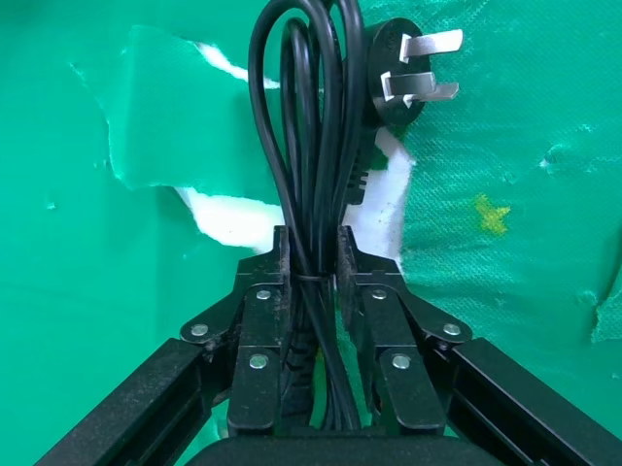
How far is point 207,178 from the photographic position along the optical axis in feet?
0.652

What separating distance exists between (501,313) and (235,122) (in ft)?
0.479

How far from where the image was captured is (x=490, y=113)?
17.6 cm

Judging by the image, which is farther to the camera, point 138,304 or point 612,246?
point 138,304

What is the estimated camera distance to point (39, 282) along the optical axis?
0.752ft

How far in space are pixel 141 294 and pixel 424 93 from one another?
6.56 inches

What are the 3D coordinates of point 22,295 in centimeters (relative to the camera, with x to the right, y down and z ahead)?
(-16.6, 3.6, 23.3)

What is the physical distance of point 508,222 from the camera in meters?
0.181

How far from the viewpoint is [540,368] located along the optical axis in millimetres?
190

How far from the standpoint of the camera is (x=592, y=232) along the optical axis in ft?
0.579

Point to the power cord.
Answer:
(313, 146)

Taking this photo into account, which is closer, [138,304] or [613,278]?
[613,278]

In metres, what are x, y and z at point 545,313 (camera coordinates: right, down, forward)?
(0.100, 0.035, 0.186)

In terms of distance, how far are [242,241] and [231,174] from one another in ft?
0.106

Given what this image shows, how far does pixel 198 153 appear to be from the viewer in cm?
19.7

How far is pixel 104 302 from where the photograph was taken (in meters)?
0.223
